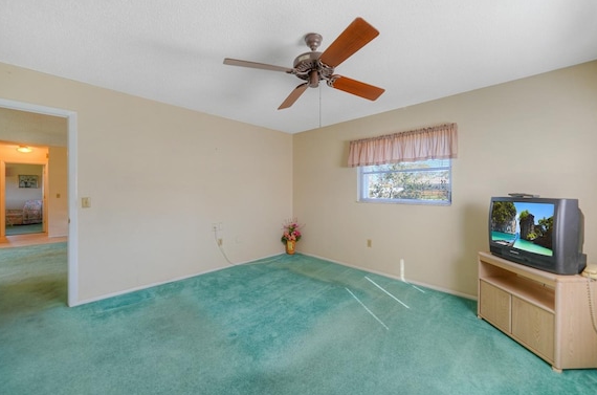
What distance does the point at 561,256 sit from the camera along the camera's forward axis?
1676 mm

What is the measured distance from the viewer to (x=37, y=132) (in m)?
5.13

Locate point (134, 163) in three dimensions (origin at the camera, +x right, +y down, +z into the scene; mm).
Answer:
(-2063, -429, 3047)

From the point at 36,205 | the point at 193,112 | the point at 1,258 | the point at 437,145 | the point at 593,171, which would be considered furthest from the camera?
the point at 36,205

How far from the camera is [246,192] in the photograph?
420 cm

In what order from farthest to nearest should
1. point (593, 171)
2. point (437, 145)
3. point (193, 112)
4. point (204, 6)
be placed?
point (193, 112) → point (437, 145) → point (593, 171) → point (204, 6)

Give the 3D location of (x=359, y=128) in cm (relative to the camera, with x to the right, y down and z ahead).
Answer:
(100, -112, 377)

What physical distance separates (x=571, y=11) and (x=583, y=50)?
0.71 metres

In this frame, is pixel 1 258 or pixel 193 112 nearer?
pixel 193 112

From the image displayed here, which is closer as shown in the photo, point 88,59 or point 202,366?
point 202,366

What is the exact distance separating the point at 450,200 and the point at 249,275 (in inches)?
115

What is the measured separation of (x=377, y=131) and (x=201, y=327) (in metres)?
3.31

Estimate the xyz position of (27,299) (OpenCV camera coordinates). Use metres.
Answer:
(-3.04, 1.14, 2.78)

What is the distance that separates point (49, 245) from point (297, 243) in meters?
5.38

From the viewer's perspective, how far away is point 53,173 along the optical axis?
6.58 m

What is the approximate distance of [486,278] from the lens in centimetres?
225

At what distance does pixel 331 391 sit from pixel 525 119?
120 inches

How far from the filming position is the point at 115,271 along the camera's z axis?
2.92 m

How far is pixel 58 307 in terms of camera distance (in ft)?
8.52

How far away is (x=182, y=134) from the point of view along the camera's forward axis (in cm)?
342

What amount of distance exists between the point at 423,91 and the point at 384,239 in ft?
6.67

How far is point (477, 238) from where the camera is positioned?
8.71 ft

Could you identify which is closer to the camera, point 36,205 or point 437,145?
point 437,145
